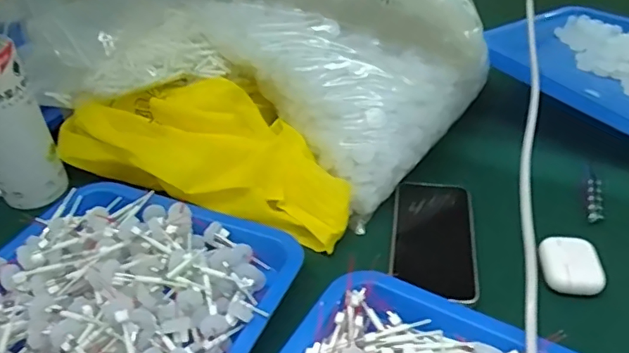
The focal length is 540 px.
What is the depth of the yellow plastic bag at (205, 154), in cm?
59.4
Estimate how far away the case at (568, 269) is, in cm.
48.4
